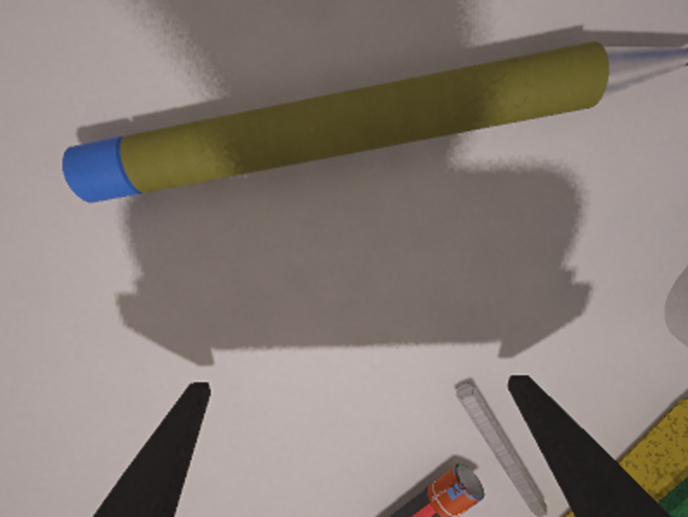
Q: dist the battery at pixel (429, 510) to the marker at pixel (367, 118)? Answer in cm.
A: 14.6
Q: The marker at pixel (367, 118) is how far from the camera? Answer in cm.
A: 8.6
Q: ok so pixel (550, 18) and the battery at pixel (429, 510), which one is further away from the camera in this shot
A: battery at pixel (429, 510)
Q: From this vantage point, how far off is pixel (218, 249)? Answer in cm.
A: 11.1
